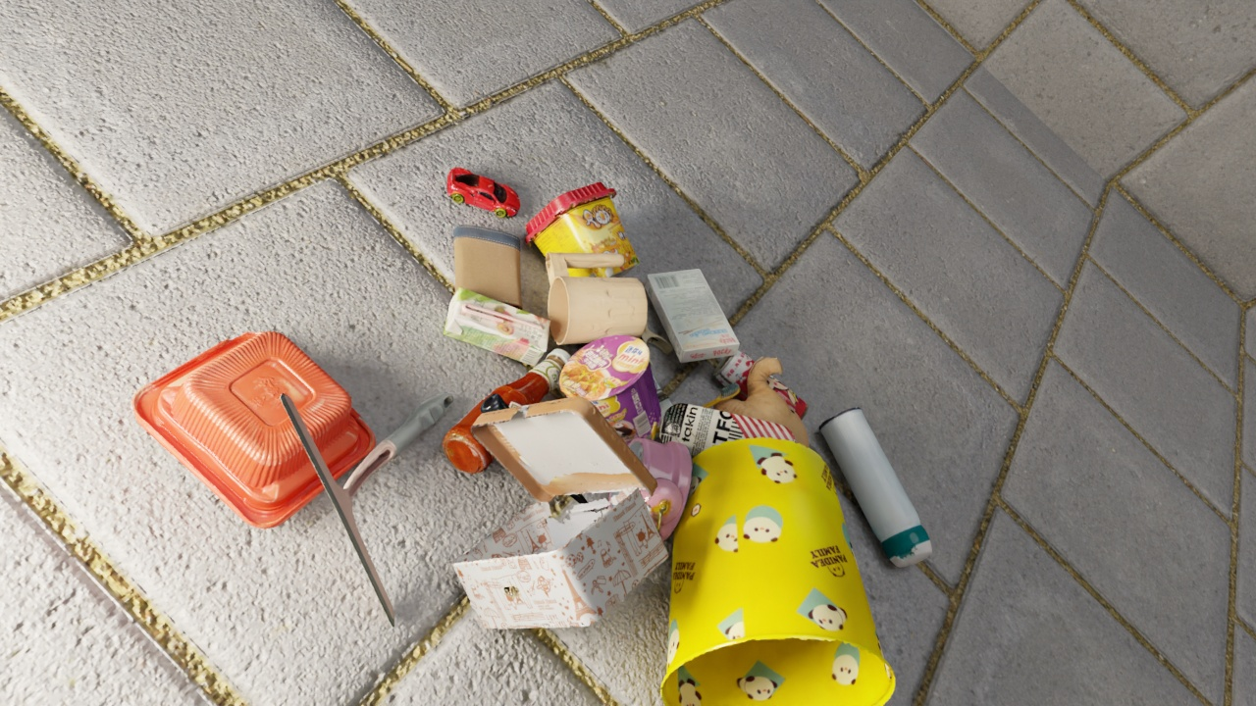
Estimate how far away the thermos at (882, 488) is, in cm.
126.1
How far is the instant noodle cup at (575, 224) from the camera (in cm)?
121.6
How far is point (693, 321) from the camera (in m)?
1.244
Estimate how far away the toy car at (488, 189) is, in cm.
122.5
